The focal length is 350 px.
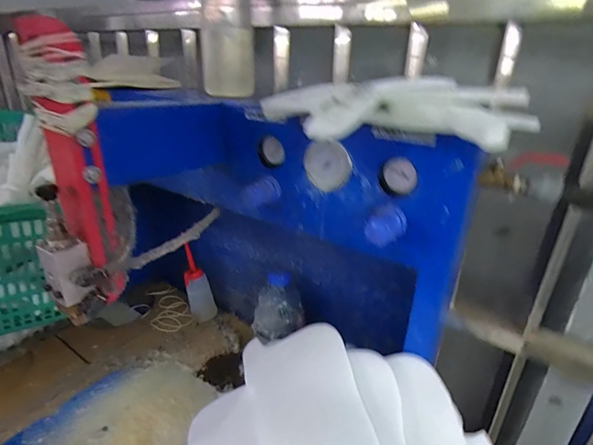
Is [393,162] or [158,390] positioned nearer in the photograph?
[393,162]

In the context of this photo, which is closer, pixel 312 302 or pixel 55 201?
pixel 55 201

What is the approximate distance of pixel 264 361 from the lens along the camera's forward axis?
46.5 cm

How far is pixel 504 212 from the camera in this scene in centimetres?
55.8

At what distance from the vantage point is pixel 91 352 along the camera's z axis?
2.110ft

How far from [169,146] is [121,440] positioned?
40.9 centimetres

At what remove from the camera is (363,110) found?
0.952 ft

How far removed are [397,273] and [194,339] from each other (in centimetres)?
41.6

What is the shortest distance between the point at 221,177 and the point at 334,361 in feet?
1.003

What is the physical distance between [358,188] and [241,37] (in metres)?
0.319

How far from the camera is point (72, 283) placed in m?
0.368

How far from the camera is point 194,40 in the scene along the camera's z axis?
23.14 inches

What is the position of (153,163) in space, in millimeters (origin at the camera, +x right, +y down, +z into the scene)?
(-173, -71, 428)

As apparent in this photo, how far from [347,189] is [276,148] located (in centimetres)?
10.9

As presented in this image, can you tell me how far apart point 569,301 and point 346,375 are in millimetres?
310

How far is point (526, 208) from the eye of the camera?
551 mm

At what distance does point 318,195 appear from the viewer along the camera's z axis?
42.2cm

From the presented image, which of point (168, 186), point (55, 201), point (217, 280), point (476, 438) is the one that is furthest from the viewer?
point (217, 280)

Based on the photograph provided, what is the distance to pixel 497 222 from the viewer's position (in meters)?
0.569

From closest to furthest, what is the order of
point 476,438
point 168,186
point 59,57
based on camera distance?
point 59,57 → point 476,438 → point 168,186

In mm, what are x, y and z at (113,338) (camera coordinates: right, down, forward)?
(-351, 222, 680)

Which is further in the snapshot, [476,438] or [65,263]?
[476,438]

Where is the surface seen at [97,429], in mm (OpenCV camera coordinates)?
(-283, 295, 506)
